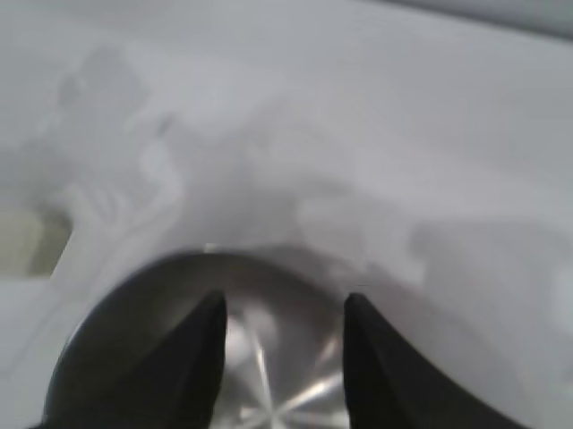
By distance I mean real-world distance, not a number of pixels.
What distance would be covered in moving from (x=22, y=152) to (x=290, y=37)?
28.2cm

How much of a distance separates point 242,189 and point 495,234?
17.6 cm

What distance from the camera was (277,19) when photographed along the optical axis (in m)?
0.380

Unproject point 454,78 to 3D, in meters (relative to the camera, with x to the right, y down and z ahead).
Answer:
(0.109, -0.084, 0.306)

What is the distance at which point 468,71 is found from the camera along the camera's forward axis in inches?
12.00

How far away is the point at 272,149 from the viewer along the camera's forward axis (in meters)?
0.344

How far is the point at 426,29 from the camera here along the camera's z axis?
1.066ft

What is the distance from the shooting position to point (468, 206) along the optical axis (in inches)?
10.87

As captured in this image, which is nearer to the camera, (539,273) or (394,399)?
(394,399)

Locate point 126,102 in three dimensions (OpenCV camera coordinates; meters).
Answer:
(-0.147, -0.093, 0.417)

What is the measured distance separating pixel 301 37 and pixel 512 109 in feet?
0.548

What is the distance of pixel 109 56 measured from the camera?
44.0 cm

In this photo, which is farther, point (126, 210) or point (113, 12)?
point (113, 12)

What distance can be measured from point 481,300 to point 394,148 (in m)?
0.108

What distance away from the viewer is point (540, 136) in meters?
0.274

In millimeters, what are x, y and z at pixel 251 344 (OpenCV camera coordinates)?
(-25, 92, 304)

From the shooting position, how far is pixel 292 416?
29.1 centimetres

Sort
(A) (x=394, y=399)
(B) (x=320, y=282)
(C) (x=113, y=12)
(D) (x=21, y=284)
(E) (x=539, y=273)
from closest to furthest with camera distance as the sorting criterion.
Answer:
(A) (x=394, y=399) → (E) (x=539, y=273) → (B) (x=320, y=282) → (D) (x=21, y=284) → (C) (x=113, y=12)

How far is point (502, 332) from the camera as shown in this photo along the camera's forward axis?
0.839 ft

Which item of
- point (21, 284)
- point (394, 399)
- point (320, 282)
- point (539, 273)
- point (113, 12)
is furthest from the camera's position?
point (113, 12)

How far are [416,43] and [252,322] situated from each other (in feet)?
0.734
